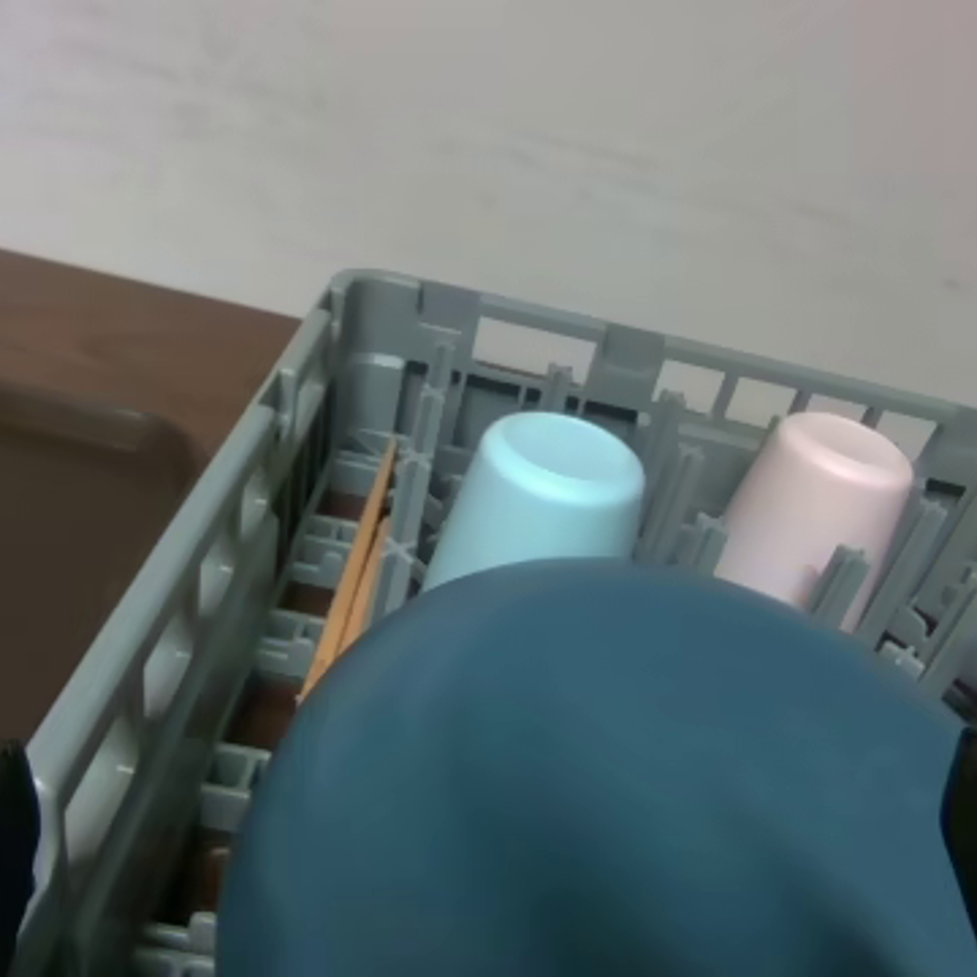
- hand lateral shift for the plate at (614,791): 2.2 centimetres to the right.
- hand lateral shift for the cups at (546,503): 1.4 centimetres to the right.
- the plate at (614,791) along-axis offset from the jaw tips: 5.8 centimetres.
- fingertips to the cups at (546,503) along approach axis: 17.4 centimetres.
